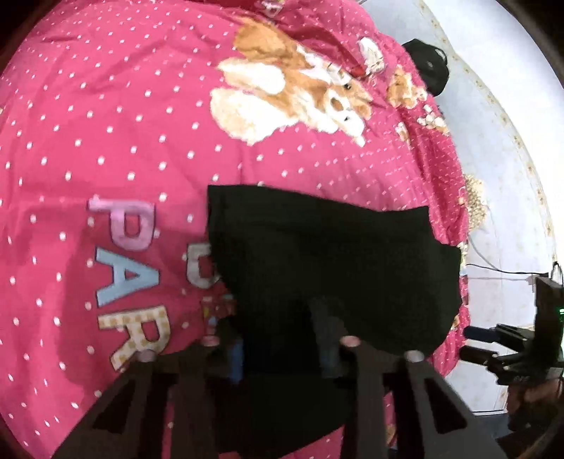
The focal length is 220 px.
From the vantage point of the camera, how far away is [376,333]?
0.556ft

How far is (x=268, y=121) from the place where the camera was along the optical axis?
0.484 ft

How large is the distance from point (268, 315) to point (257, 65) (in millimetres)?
212

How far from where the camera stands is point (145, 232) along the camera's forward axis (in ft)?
0.283

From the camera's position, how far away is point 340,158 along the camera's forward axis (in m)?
0.199

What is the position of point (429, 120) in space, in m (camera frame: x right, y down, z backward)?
(0.379, -0.309, -0.387)

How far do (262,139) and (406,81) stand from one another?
1.758 feet

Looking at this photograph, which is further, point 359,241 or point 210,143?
point 359,241

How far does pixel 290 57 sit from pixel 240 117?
5.40 inches

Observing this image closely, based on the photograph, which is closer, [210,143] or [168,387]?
[168,387]

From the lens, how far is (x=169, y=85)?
100 millimetres

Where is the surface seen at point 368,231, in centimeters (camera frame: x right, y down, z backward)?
(8.0, -1.0, -18.3)

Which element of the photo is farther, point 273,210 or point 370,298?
point 370,298

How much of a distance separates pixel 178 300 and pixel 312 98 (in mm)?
226

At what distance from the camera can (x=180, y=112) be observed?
10.3cm

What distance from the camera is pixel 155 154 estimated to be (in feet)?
0.304

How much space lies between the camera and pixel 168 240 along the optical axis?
94mm

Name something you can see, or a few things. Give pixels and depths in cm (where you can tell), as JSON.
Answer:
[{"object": "black cloth", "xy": [328, 268], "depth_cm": 14.7}, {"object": "pale floor", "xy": [494, 159]}, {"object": "quilt", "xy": [123, 124], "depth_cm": 8.1}]
